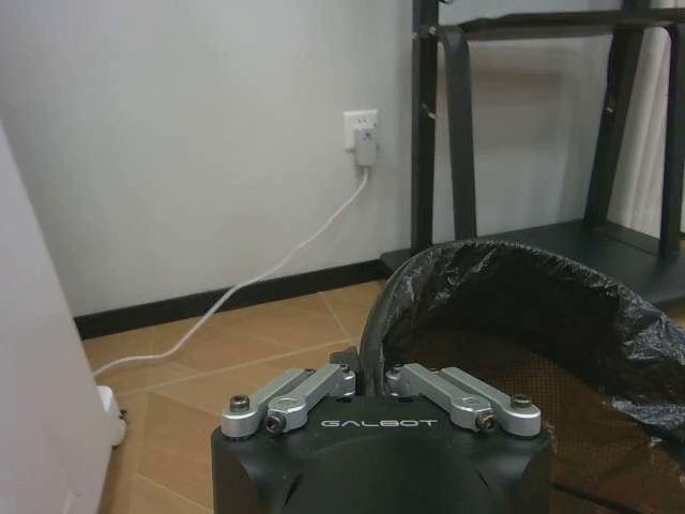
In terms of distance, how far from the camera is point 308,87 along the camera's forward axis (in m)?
0.883

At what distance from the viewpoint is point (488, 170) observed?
1109 millimetres

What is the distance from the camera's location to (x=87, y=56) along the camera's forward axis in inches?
29.16

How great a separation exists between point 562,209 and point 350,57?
0.776m

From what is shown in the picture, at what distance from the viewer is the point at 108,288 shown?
906 mm

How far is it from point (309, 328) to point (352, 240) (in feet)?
0.839

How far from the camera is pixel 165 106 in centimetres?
81.1

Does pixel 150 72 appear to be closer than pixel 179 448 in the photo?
No

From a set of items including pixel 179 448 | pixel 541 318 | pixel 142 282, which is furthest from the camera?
pixel 142 282

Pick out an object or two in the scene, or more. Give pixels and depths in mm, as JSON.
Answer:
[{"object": "wall socket", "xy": [361, 129], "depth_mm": 932}]

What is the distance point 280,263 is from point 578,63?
916mm

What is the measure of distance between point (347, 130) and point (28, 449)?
30.88 inches

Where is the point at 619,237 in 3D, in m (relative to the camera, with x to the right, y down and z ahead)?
(0.700, -0.062, 1.061)

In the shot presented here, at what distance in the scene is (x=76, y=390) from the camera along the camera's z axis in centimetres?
50.0

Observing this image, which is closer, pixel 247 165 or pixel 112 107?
pixel 112 107

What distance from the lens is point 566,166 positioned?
118.5 centimetres

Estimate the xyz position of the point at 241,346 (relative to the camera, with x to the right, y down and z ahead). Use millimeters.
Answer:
(-212, 175, 869)

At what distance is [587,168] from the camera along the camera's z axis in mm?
1210
